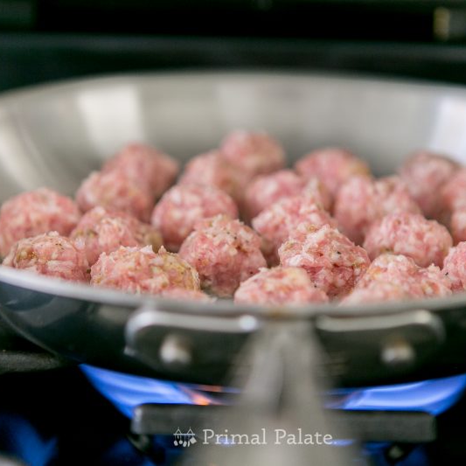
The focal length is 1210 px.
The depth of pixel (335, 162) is 57.8 centimeters.
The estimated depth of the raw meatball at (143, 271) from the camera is 44.2 centimeters.
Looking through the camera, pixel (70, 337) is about 41.2 centimeters away.
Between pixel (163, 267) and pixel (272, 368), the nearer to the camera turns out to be pixel (272, 368).
